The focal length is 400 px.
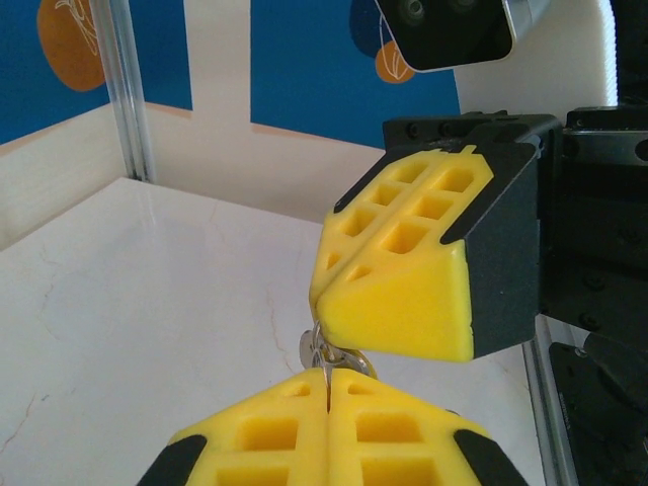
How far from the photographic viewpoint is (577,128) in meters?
0.120

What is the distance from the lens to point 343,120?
2.113ft

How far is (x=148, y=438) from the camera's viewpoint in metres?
0.363

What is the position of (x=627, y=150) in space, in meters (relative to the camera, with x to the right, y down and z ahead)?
(0.084, -0.025, 0.109)

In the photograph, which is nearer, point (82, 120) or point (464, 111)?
point (464, 111)

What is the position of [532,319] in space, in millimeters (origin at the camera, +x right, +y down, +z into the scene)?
(61, 23, 116)

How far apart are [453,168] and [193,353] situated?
404 millimetres

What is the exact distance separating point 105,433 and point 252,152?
1.633ft

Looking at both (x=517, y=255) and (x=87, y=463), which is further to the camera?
(x=87, y=463)

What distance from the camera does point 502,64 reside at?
133 millimetres

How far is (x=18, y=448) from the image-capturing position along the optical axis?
34.6cm

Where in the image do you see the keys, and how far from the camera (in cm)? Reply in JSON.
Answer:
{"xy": [327, 380], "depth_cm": 8.5}

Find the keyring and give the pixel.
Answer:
[320,339]

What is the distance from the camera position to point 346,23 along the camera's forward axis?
1.858 feet

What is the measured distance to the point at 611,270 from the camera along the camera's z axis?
4.64 inches

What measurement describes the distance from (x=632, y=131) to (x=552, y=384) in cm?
42.5

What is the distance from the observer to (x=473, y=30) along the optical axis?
118 mm

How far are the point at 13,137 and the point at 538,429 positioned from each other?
0.747 metres

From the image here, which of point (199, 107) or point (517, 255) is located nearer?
point (517, 255)
